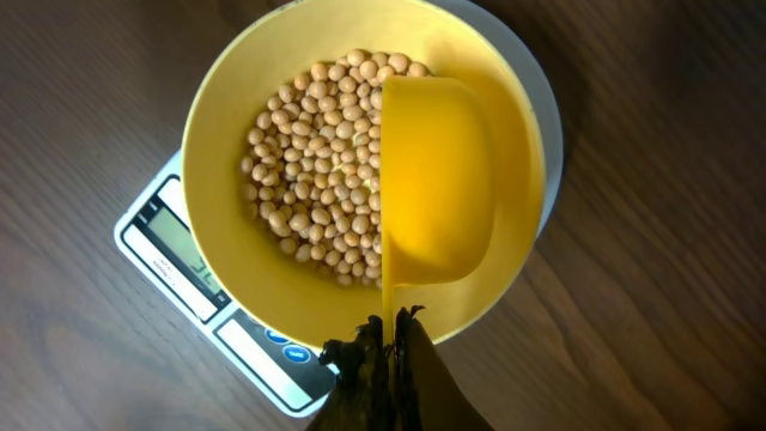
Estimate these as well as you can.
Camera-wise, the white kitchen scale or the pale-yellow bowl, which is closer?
The pale-yellow bowl.
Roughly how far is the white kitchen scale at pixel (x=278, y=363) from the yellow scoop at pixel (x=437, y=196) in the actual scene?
Approximately 167 mm.
